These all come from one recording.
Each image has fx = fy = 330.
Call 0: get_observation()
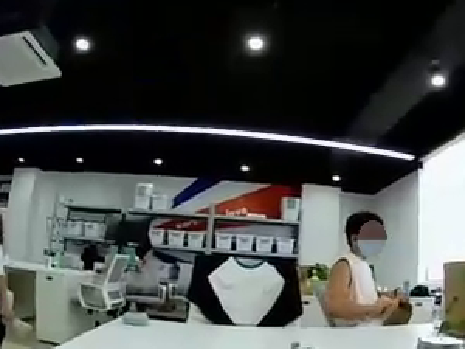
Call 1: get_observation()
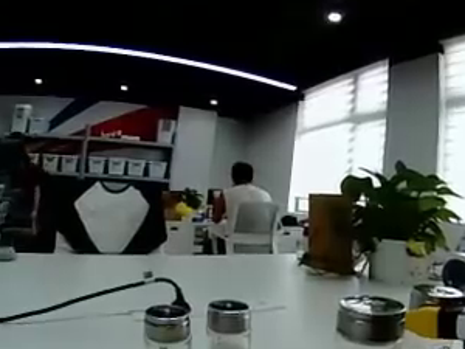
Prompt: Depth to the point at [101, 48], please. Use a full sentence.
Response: Along the camera's viewing axis, the point at [101, 48] is 10.8 feet out.

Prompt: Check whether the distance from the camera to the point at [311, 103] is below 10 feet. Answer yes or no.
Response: no

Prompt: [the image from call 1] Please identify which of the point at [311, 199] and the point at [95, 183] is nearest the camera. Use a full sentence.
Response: The nearer to the camera, of the point at [311, 199] and the point at [95, 183], is the point at [311, 199].

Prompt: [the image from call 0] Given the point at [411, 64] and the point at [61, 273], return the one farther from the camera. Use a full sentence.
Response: In terms of distance to the camera, between the point at [411, 64] and the point at [61, 273] the larger belongs to the point at [61, 273].

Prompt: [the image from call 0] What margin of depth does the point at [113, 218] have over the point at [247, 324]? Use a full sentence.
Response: Compared with the point at [247, 324], the point at [113, 218] is farther from the lens by 8.3 feet.

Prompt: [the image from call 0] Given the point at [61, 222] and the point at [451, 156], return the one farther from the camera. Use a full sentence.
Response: When the point at [61, 222] and the point at [451, 156] are compared by camera distance, the farther is the point at [61, 222].

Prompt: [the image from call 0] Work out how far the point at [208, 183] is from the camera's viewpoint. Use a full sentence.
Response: The camera sees the point at [208, 183] at a depth of 18.3 feet.

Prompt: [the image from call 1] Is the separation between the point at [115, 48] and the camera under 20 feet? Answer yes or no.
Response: yes

